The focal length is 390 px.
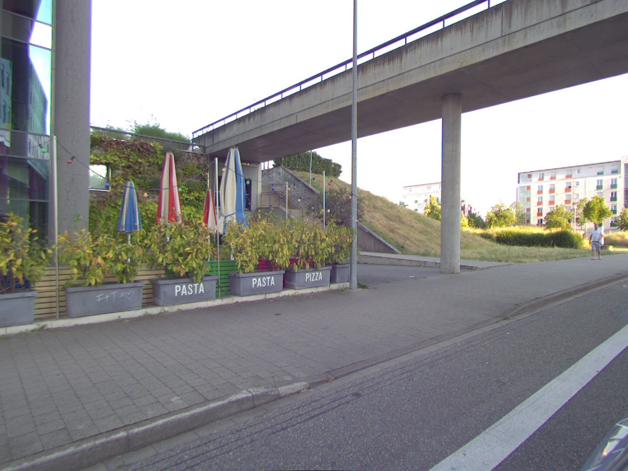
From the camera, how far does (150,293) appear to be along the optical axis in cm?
671

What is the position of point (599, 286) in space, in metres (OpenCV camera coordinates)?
(7.41, 1.28, 10.09)

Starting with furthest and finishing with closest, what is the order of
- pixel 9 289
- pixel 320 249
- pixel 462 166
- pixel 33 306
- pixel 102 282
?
pixel 462 166
pixel 320 249
pixel 102 282
pixel 33 306
pixel 9 289

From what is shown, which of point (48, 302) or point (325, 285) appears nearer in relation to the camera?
point (48, 302)

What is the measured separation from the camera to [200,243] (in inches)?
269

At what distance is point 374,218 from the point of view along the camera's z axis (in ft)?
78.8

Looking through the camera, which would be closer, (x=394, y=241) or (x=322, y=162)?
(x=394, y=241)

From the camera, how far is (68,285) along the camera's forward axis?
18.6 ft

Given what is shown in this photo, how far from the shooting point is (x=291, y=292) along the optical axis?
8074mm

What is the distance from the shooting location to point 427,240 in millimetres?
23822

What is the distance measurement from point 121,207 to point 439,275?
1225 centimetres

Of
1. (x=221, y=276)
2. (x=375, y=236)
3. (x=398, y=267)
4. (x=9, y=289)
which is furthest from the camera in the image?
(x=375, y=236)

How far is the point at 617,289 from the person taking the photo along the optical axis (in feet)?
31.7

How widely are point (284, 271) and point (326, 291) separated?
3.30 ft

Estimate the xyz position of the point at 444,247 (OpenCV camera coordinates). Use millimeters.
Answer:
(4187, 360, 12437)

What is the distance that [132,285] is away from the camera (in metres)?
6.01

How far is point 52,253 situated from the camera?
5.71m

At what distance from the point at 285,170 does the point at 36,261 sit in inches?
887

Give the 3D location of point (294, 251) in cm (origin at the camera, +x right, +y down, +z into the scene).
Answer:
(-42, 32, 846)

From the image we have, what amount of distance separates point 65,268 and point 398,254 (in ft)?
48.7

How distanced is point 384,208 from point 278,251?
839 inches

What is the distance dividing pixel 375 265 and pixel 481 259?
4760 millimetres

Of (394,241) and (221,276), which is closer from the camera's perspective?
(221,276)
